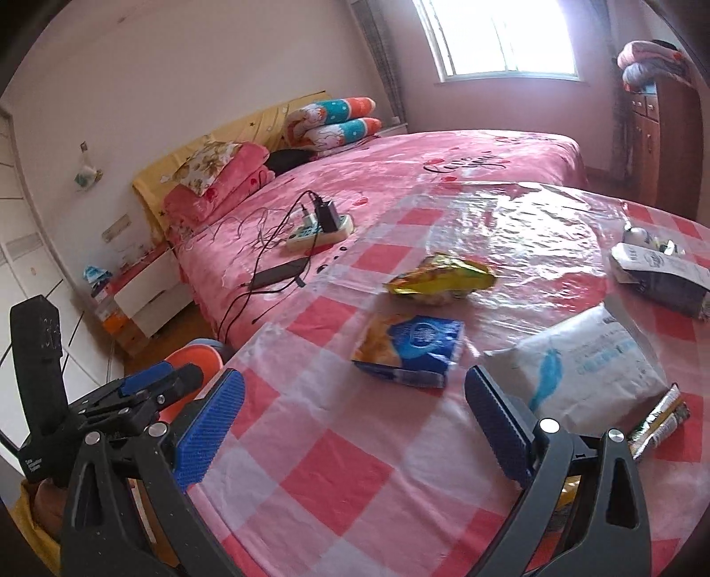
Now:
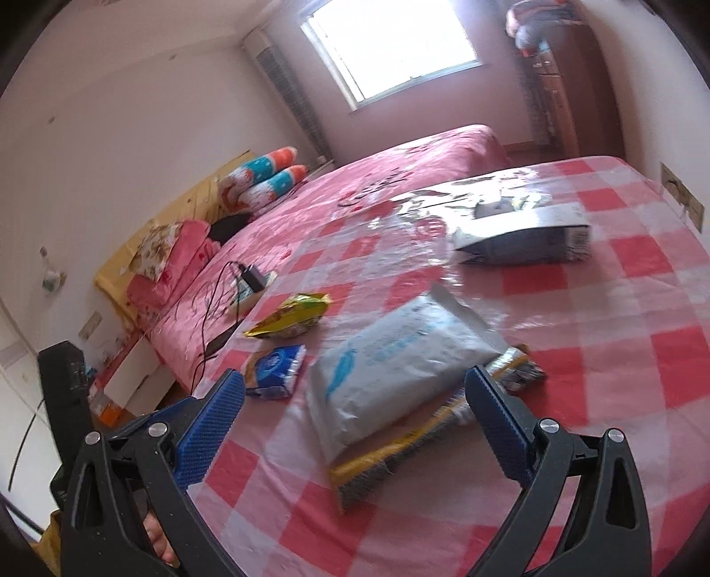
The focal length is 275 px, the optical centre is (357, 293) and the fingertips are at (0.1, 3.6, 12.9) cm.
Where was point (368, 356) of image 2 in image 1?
[578, 363]
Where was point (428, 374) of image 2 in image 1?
[631, 396]
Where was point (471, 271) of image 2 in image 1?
[629, 295]
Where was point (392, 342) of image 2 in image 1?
[597, 352]
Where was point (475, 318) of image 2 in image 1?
[647, 347]
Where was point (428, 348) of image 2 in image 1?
[628, 368]
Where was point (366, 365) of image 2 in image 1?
[577, 374]
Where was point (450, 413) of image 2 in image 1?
[647, 437]
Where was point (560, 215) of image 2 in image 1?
[701, 276]
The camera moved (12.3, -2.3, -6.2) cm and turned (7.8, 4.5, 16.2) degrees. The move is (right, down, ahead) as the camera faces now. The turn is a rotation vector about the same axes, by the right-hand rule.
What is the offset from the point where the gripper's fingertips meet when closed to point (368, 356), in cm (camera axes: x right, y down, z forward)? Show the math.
Match in image 1: (578, 363)
Lens distortion: too large to triangulate
Estimated depth: about 18.9 cm
Right of the camera = (x - centre x) * depth / focal length = (368 - 357) * 18.9 / 275 = 0.8 cm
Down from the camera = (y - centre y) * depth / focal length = (356 - 293) * 18.9 / 275 = 4.3 cm
From the fingertips = (right, down, depth) - fingertips = (0.8, 4.3, 18.9) - (0.1, 3.6, 12.9) = (0.7, 0.7, 6.0) cm
Would closing now pinch that exact spot? no
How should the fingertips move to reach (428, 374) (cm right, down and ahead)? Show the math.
Match in image 1: (631, 396)
Lens distortion: too large to triangulate
Estimated depth: about 15.7 cm
Right of the camera: about 4.3 cm
Down from the camera: about 4.9 cm
From the fingertips = (right, down, depth) - fingertips = (4.3, 4.9, 15.7) - (0.1, 3.6, 12.9) = (4.2, 1.3, 2.8) cm
Would closing now pinch that exact spot? no
